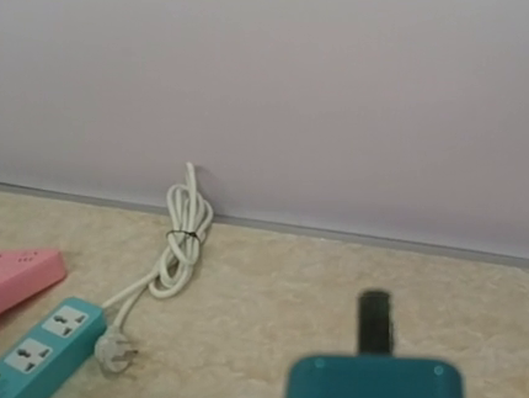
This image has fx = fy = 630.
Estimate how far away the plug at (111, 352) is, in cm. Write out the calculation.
Physical span ~ 3.3 cm
Edge pixels: (99, 363), (127, 339)
Apparent span = sqrt((127 - 99)**2 + (363 - 339)**2) = 37 px
Depth = focal length * physical span / apparent span = 630 * 3.3 / 37 = 56.2 cm
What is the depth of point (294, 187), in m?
0.722
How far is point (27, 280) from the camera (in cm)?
60.0
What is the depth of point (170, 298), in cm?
62.3
